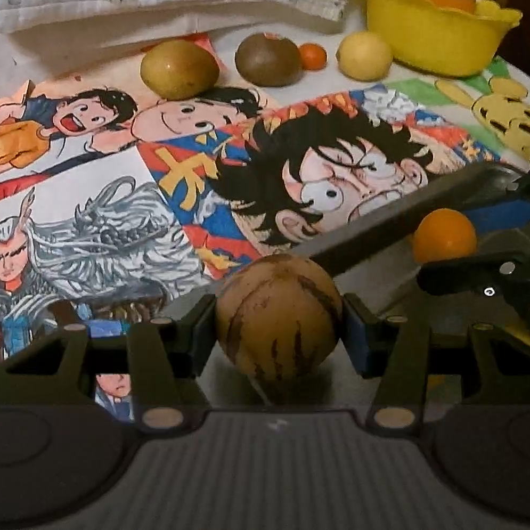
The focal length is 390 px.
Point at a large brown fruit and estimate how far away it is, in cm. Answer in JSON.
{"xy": [279, 310], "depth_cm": 12.6}
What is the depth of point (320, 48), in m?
0.409
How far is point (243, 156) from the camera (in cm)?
29.1
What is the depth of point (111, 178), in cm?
25.6
